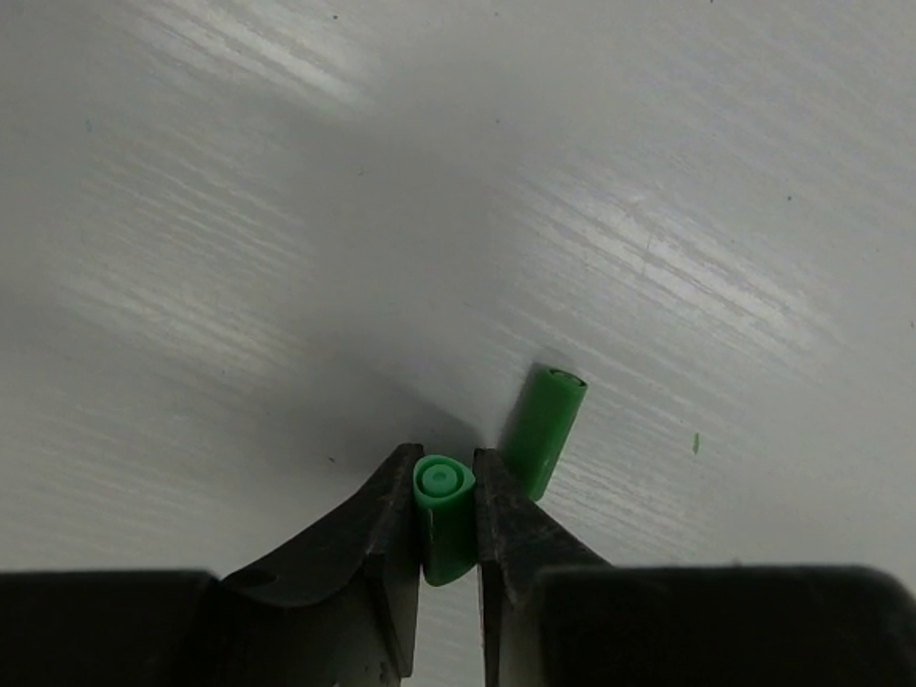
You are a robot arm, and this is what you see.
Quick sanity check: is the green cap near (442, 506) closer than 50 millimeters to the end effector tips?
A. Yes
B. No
A
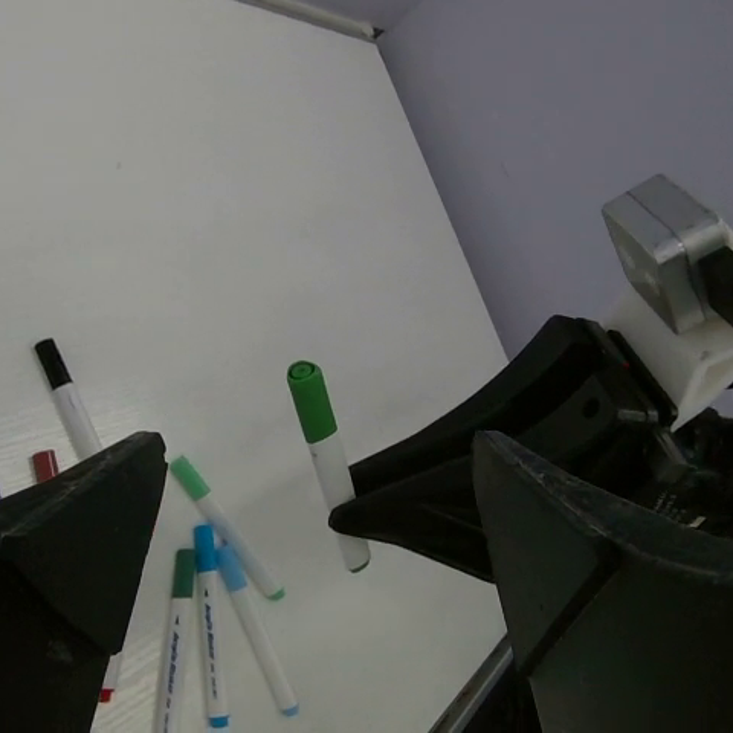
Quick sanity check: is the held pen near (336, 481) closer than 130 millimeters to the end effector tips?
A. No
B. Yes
B
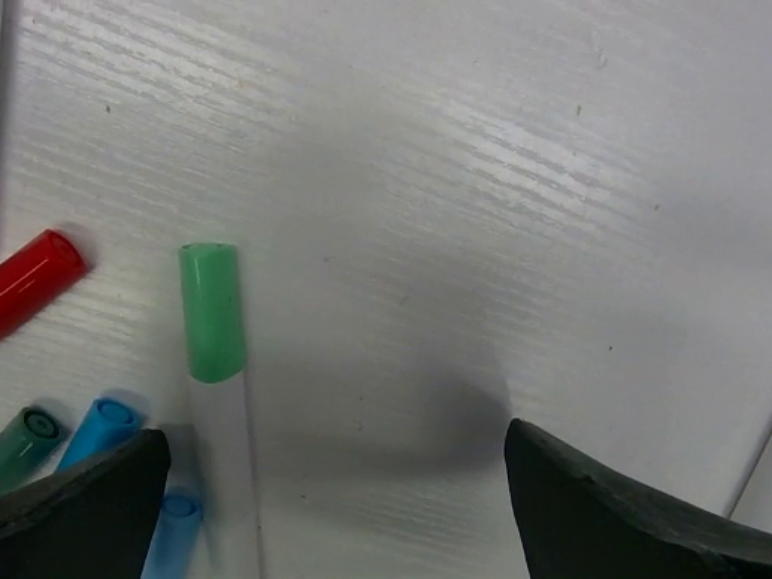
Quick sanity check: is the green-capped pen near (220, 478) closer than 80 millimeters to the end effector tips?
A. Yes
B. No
A
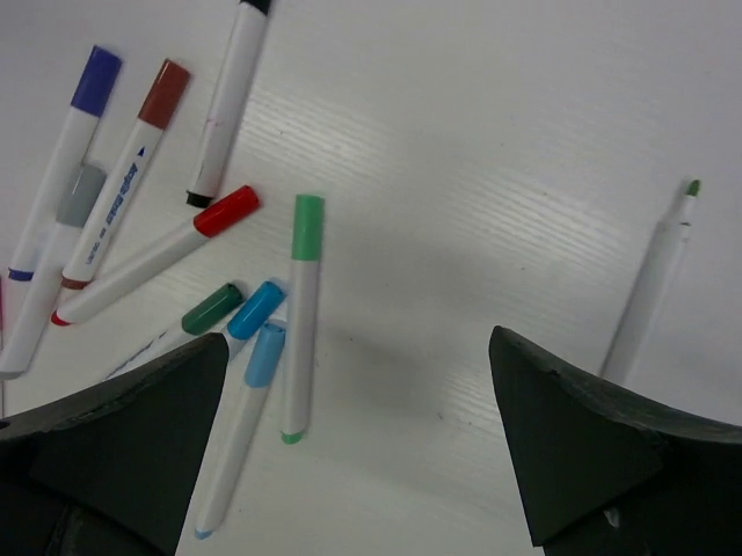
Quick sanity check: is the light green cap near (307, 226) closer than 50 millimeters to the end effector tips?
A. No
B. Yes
A
